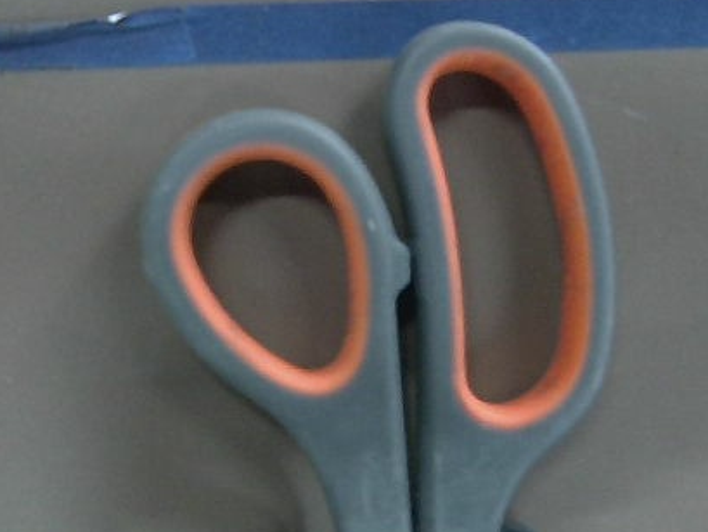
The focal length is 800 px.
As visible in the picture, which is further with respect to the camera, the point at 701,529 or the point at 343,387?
the point at 701,529

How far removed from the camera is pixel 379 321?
5.31 inches

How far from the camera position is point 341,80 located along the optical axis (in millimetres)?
141

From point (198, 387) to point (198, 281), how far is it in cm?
1.9

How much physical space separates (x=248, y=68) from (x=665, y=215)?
80 mm

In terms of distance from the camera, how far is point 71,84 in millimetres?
136

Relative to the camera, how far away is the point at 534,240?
14.7 cm

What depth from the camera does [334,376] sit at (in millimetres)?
135

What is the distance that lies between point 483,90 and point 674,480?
0.08 metres

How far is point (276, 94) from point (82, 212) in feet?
0.13

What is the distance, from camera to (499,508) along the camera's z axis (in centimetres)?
14.1

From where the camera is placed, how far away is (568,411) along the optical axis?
0.473 feet

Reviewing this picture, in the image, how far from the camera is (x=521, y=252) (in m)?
0.15

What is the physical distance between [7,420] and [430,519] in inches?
2.96

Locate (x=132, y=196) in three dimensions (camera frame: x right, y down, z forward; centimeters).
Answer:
(-3.8, -1.2, 13.8)

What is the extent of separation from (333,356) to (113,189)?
0.158 feet

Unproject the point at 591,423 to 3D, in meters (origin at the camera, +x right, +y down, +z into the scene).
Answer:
(0.044, 0.029, 0.150)

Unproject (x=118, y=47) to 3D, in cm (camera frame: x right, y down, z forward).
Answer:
(-4.0, -3.7, 13.6)

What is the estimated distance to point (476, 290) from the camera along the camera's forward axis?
5.75 inches
